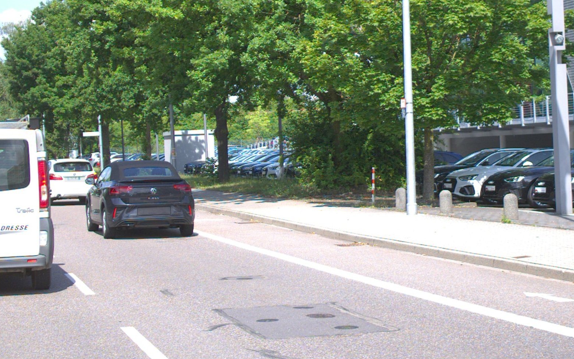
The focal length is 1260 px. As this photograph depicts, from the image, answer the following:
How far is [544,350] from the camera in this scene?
9578mm

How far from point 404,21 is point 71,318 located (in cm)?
1621

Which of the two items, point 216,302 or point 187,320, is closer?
point 187,320

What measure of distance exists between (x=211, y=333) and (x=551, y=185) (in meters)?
17.0

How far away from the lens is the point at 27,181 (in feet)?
53.6

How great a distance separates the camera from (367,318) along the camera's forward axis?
12.0 meters

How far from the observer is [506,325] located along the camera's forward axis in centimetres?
1116

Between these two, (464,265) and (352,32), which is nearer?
(464,265)

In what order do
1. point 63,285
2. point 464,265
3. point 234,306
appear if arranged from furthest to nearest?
point 464,265
point 63,285
point 234,306

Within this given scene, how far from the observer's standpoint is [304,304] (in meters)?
13.5

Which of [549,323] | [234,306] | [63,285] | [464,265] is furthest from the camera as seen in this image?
[464,265]

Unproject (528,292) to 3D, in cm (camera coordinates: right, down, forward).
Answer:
(266, 123, 1382)

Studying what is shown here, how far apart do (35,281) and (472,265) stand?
609cm

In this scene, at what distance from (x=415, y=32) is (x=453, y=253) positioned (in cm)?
845

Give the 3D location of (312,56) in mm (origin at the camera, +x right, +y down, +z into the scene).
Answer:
(708, -3346, 34502)

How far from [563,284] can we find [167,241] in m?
10.8

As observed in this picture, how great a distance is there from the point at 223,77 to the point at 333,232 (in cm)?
1373

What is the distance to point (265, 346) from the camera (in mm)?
10211

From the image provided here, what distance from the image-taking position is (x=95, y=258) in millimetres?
20148

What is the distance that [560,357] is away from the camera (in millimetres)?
9327

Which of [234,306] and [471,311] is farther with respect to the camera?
[234,306]

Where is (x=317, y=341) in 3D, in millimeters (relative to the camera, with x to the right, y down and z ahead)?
(255, 1350, 10569)

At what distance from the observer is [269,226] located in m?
27.6
